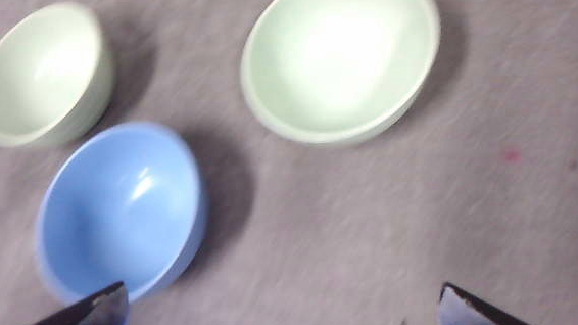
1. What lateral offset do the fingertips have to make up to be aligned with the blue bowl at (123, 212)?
Left 14.0 centimeters
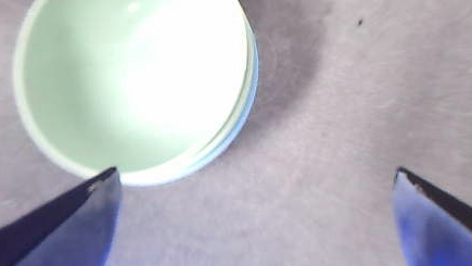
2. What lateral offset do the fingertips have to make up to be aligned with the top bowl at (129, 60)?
Left 9.1 centimeters
